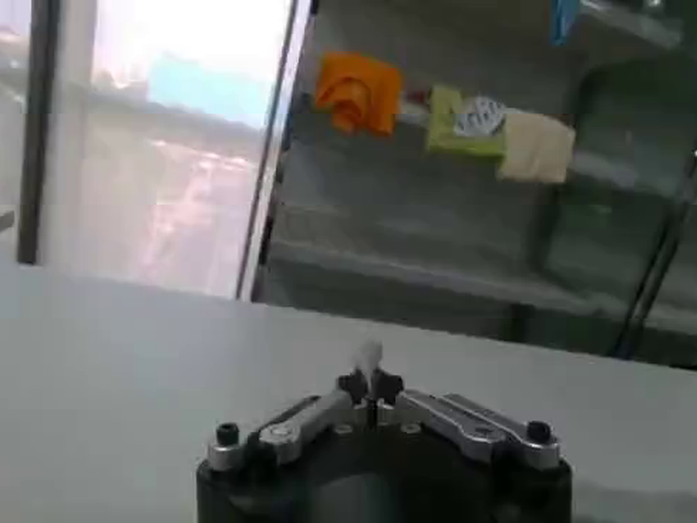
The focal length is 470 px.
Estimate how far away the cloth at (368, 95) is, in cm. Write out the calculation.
Physical size ≈ 17.6 cm
Opposite edges: (318, 87), (398, 100)
Size in pixels = √((398 - 318)² + (100 - 87)²) = 81 px
Distance from the camera = focal length × physical size / size in pixels = 470 × 17.6 / 81 = 102.1 cm
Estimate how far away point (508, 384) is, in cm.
49.4
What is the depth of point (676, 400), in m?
0.57
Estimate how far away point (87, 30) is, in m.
1.39
